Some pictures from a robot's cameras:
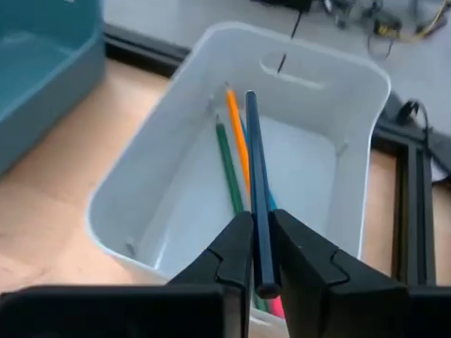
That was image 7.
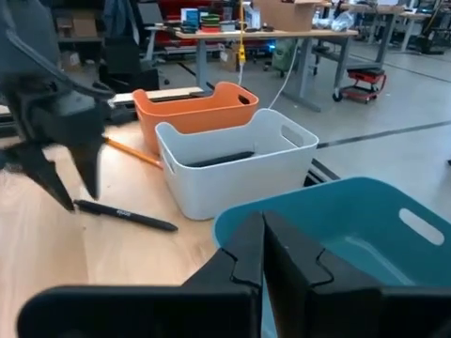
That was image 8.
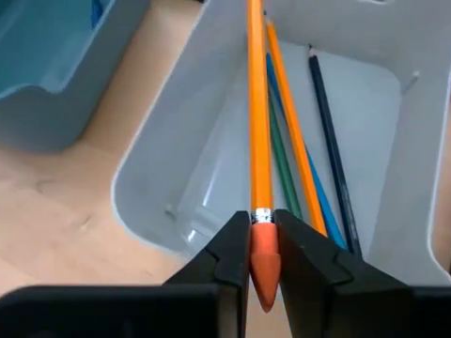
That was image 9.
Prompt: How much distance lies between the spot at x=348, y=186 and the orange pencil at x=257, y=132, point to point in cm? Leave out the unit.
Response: 12.2

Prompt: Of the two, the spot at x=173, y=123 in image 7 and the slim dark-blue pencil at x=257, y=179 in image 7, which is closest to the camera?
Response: slim dark-blue pencil at x=257, y=179 in image 7

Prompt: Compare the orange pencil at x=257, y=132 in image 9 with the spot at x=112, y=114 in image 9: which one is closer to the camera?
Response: orange pencil at x=257, y=132 in image 9

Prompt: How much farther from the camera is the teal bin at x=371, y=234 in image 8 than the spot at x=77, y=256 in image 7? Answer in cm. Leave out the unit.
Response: 13.1

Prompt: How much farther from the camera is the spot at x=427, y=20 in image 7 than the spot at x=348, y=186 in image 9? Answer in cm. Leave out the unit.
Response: 211.3

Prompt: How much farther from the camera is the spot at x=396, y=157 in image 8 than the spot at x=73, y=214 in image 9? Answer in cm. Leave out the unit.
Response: 209.7

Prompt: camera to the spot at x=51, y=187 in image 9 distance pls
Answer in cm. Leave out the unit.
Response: 21.6

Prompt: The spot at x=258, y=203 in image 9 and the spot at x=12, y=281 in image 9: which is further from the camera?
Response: spot at x=12, y=281 in image 9

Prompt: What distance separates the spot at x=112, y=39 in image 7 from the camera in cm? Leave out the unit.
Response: 30.3

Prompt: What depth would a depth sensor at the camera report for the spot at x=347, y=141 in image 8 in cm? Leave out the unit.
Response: 248.8

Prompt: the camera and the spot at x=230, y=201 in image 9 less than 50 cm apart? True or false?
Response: true

